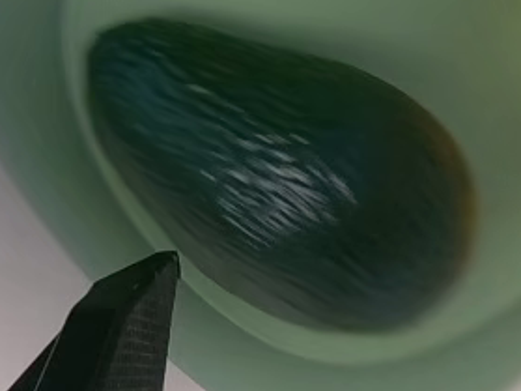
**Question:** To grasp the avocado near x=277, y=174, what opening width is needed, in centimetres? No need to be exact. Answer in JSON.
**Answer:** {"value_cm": 6}

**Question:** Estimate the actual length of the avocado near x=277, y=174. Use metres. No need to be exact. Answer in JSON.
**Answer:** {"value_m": 0.10}

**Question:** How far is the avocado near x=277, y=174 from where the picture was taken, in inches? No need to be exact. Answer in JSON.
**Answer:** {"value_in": 7}

